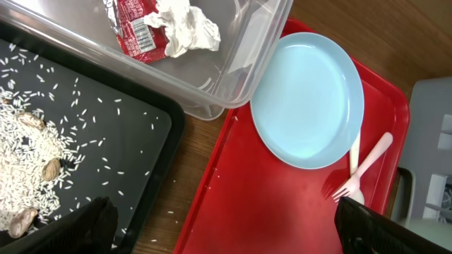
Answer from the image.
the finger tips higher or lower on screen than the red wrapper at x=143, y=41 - lower
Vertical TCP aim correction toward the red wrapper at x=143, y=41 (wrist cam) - up
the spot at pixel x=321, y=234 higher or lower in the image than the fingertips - lower
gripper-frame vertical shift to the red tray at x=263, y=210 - 16.2 cm down
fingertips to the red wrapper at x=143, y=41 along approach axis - 18.9 cm
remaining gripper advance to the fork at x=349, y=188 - 18.6 cm
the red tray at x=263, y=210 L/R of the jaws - right
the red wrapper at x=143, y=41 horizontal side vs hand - left
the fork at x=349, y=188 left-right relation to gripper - right
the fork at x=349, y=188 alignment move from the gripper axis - 17.7 cm right; 15.0 cm down
